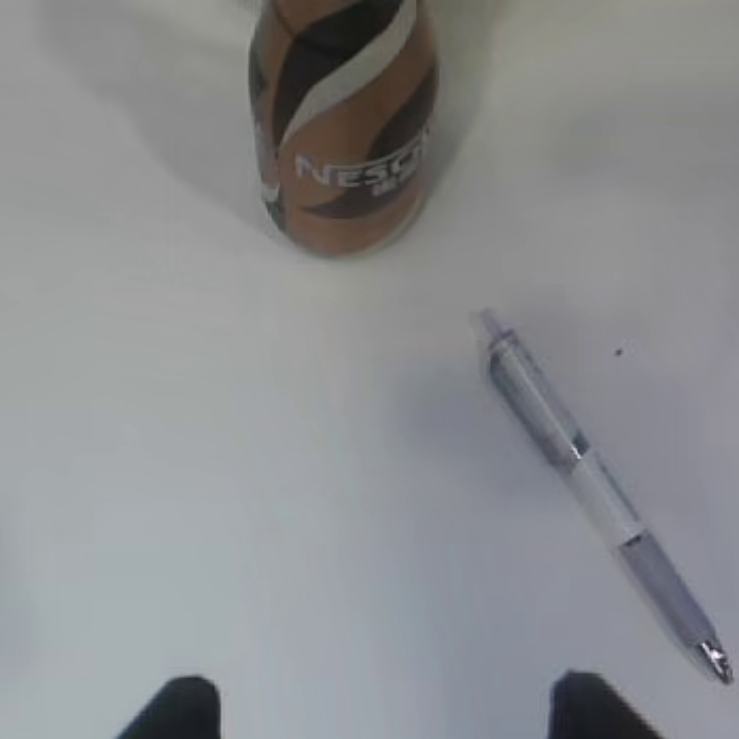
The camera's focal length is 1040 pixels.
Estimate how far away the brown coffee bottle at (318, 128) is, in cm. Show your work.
Real span ≈ 5.2 cm
Opposite edges: (253, 128), (427, 128)
Apparent span = 427 − 253 = 174 px
Distance from the camera = focal length × real span / apparent span = 1040 × 5.2 / 174 = 31.1 cm
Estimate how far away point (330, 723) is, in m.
0.34
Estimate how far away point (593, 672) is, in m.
0.34
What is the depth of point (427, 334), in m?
0.37
